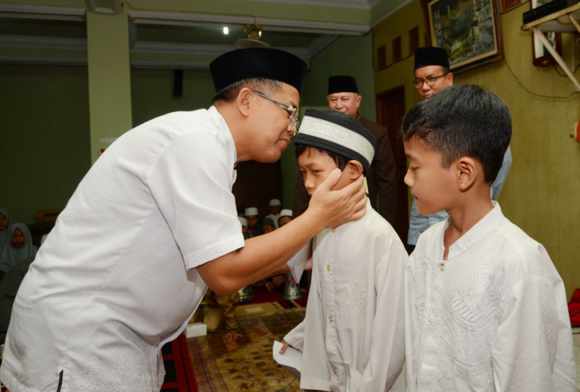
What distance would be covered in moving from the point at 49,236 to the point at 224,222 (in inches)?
20.9

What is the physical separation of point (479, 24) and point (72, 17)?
4.49 metres

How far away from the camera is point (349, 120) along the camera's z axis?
1.68 m

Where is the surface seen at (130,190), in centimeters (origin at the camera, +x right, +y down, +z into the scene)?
(-40, -1, 114)

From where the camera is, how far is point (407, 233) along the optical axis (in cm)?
571

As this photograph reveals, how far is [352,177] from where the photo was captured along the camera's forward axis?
1.69 meters

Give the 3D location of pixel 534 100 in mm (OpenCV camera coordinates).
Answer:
(1952, -764, 3656)

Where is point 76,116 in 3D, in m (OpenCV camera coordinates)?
(-4.12, -1.53, 8.84)

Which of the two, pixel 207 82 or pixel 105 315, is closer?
pixel 105 315

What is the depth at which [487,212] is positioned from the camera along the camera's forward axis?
119 cm

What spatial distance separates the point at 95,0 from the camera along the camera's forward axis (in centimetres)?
488

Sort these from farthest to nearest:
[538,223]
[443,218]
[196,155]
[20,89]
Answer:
[20,89] > [538,223] > [443,218] > [196,155]

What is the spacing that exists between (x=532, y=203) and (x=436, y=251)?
2.97 meters

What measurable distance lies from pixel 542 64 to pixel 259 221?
5.42m

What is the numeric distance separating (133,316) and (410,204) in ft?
15.3

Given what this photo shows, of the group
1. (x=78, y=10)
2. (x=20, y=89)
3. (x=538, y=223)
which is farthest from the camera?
(x=20, y=89)

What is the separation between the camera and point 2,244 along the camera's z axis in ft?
19.8

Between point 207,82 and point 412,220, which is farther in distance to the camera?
point 207,82

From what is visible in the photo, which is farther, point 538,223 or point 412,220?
point 538,223

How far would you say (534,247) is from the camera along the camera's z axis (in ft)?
3.50

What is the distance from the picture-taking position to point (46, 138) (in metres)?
8.69

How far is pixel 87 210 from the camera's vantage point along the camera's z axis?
116 cm

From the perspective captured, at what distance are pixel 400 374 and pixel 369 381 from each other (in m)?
0.21
